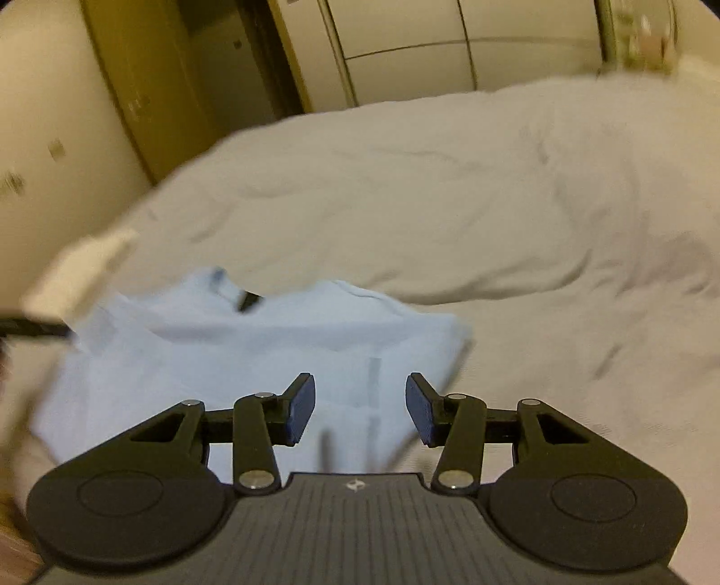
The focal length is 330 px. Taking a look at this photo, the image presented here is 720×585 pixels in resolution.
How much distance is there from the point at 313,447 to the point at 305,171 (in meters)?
0.591

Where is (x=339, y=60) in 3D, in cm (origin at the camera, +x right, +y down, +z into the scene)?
(-11.4, -120.4, 131.5)

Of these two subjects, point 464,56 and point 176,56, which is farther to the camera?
point 176,56

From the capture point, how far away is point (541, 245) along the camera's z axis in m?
0.333

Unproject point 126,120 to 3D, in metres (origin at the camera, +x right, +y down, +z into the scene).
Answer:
(-1.407, -1.123, 1.402)

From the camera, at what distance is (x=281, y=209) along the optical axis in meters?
0.561

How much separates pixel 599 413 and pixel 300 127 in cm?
111.7

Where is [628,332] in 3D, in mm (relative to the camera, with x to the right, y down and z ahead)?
(233, 20, 229)

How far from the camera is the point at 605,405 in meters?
0.194

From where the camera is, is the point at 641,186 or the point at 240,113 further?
the point at 240,113

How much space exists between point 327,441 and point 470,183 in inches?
16.46

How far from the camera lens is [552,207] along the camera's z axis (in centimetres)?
37.1

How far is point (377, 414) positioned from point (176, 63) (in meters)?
2.499

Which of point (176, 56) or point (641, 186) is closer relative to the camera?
point (641, 186)

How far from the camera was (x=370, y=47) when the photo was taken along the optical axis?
1.256 meters

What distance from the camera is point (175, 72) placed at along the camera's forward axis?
5.131 feet

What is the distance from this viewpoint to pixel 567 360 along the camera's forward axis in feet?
0.764

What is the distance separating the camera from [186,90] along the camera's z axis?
170.8 centimetres

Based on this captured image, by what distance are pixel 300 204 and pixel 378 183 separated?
0.136 m

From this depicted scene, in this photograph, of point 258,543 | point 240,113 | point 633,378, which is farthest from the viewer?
point 240,113

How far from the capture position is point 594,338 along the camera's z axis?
23.8 cm

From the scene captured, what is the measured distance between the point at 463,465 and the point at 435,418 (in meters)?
0.032

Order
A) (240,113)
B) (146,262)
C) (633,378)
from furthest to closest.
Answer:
(240,113)
(146,262)
(633,378)
